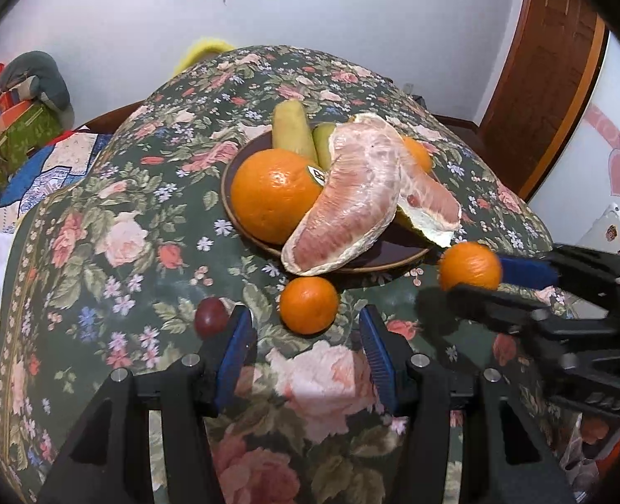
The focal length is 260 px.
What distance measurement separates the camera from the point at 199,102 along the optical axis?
34.6 cm

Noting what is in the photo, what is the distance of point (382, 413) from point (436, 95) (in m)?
2.08

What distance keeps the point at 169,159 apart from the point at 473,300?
288 mm

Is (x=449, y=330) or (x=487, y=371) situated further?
(x=449, y=330)

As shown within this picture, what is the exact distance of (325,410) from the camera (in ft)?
0.36

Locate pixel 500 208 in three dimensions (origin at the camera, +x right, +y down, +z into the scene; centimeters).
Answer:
(24.1, -5.3, 25.4)

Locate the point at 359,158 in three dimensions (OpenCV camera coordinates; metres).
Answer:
(0.028, -0.053, 0.136)

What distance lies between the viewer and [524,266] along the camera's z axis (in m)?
0.11

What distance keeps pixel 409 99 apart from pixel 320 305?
536mm

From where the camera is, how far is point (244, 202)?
0.453ft

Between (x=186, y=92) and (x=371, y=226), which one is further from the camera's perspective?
(x=186, y=92)

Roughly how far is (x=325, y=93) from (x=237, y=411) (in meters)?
0.44

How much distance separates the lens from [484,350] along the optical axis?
0.441ft

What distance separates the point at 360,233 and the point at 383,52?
1622 millimetres

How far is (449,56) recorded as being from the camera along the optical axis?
1.19 meters

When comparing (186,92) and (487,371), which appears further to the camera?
(186,92)

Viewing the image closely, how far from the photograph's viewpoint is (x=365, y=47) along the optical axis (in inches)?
43.42

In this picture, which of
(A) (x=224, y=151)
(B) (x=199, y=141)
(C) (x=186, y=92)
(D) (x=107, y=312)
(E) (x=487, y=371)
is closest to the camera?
(E) (x=487, y=371)

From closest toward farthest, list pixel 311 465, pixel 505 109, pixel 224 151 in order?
pixel 311 465 → pixel 224 151 → pixel 505 109

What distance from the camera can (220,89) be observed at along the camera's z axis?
0.33m

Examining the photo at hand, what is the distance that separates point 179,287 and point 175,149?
19.9 cm

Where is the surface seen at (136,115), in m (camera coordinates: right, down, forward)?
(-0.368, -0.287, 0.388)

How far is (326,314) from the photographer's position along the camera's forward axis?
134 mm
